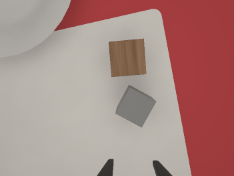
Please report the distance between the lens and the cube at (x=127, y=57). Approximately 18cm
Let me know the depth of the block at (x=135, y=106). Approximately 19cm
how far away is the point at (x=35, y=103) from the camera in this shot Approximately 23cm
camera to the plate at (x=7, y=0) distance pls Approximately 21cm
